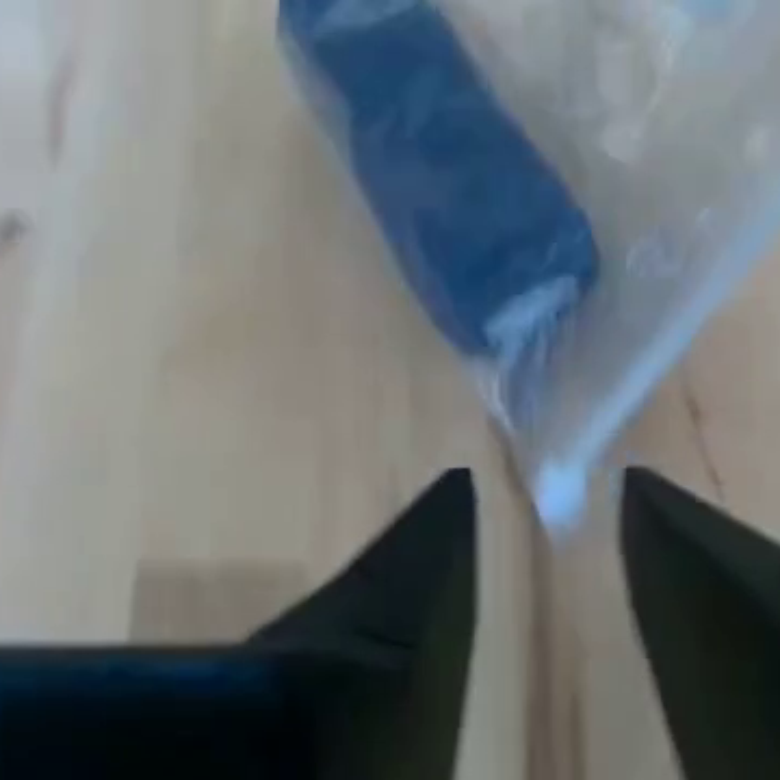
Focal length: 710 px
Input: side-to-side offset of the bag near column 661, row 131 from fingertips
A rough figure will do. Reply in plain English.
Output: The side-to-side move that centers the gripper on the bag near column 661, row 131 is 0.04 m to the right.
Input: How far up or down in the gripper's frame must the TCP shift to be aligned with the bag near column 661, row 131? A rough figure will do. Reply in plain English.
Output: The up/down offset of the bag near column 661, row 131 from the tool axis, in gripper coordinates, is 0.05 m up.
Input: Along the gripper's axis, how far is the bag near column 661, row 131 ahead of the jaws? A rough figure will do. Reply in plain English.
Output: The gripper's remaining advance to be level with the bag near column 661, row 131 is 0.12 m.
